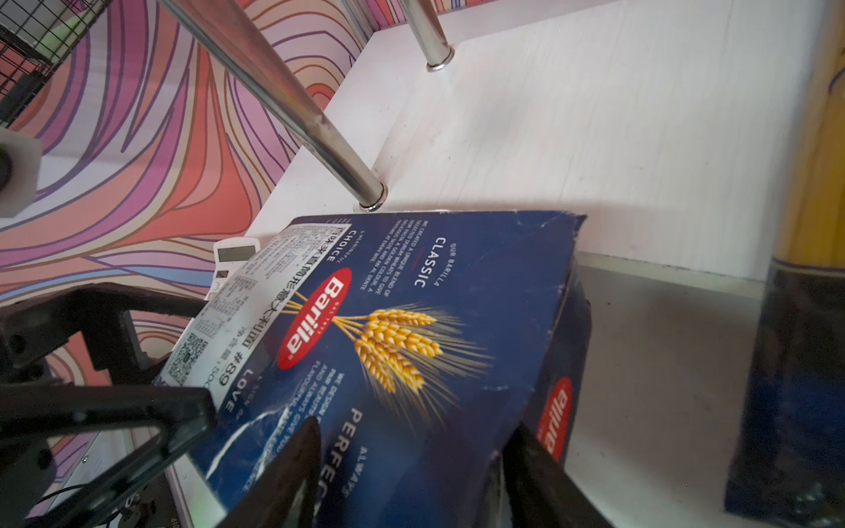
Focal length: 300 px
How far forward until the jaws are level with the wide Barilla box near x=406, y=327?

Depth-wise, along the approach, the wide Barilla box near x=406, y=327 lies in front of the fingers by 3.6 centimeters.

